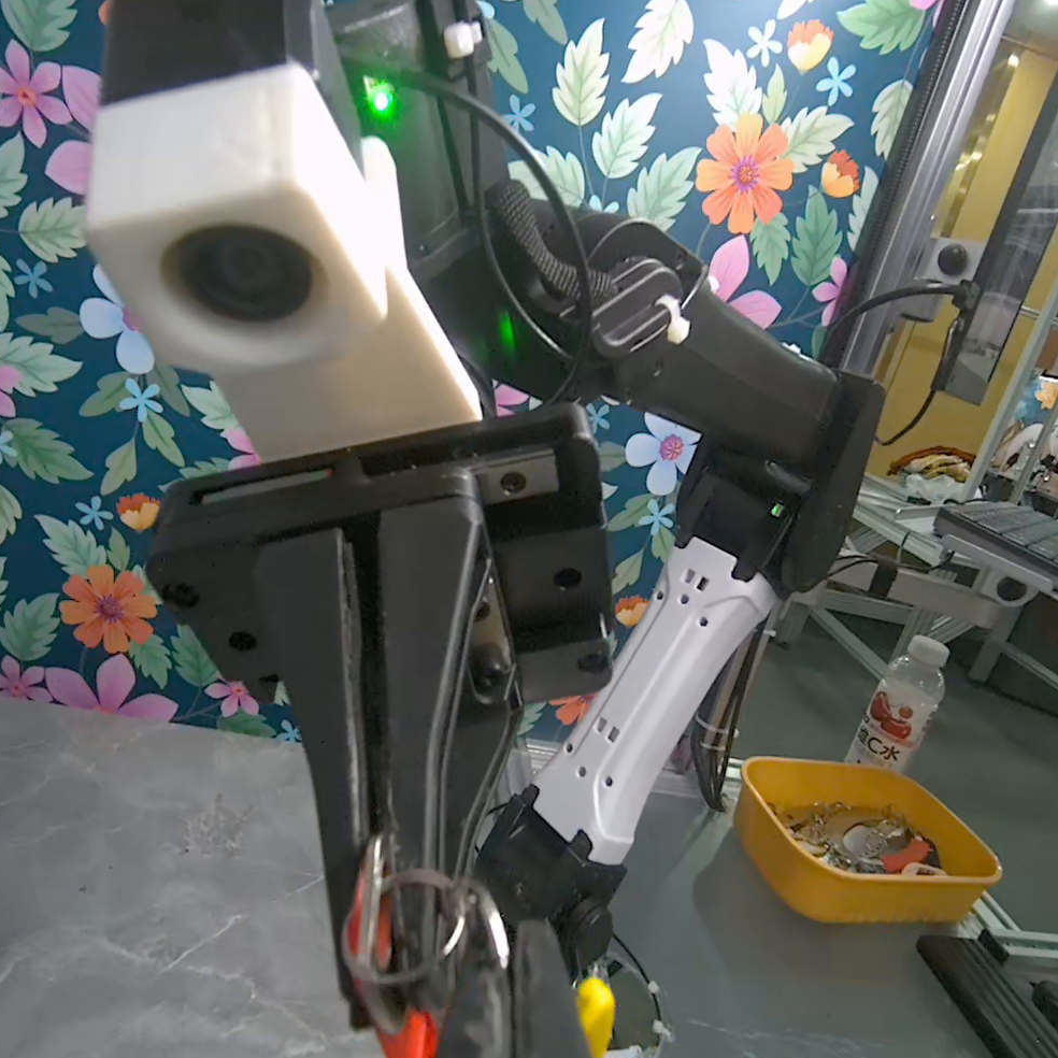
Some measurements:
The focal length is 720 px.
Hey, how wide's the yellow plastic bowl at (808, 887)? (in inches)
Measured across, the yellow plastic bowl at (808, 887) comes to 10.4 inches.
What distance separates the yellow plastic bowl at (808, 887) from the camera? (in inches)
The yellow plastic bowl at (808, 887) has a depth from the camera of 25.8 inches.
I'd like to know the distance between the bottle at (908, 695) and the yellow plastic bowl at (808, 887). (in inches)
The straight-line distance between the bottle at (908, 695) and the yellow plastic bowl at (808, 887) is 12.1 inches.
